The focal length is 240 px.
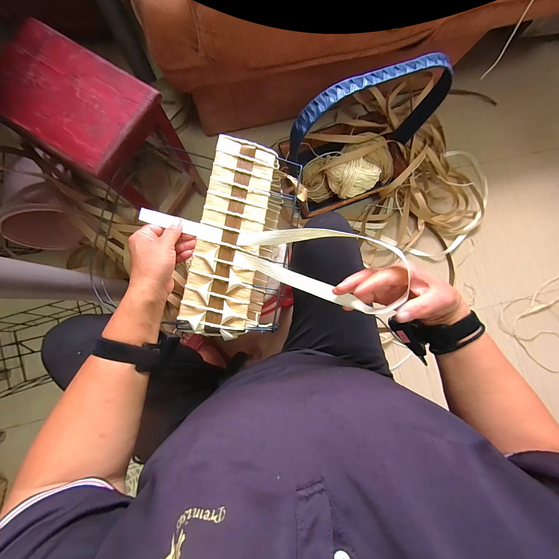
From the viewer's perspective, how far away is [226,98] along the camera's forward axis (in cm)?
75.3

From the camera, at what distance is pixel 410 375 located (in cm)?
90.1

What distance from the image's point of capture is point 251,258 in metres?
0.389

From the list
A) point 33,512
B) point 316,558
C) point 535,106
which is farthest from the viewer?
point 535,106

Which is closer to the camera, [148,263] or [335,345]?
[148,263]

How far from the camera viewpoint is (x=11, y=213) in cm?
68.3

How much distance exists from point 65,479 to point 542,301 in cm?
144.7

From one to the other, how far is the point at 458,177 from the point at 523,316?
23.78 inches

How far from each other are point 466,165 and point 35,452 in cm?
143.3

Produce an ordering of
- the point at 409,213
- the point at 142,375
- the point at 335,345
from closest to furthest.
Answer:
the point at 142,375 → the point at 335,345 → the point at 409,213

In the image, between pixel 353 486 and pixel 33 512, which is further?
pixel 33 512

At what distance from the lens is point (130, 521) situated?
190mm

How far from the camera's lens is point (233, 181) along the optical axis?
1.326 ft

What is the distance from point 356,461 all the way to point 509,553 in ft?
0.306

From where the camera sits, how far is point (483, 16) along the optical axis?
2.152ft

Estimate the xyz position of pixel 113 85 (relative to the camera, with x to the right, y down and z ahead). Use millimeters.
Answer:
(-342, -399, 497)

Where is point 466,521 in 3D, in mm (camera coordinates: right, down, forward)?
(125, 162, 161)

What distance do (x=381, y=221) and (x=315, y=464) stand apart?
0.908 m

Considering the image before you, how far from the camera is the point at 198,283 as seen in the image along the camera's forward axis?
38.5 centimetres

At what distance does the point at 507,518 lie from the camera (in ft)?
0.532

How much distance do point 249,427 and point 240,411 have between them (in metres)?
0.023

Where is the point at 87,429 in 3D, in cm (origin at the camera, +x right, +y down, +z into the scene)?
(-20.5, 16.0, 25.8)

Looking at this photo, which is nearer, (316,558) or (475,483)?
(316,558)
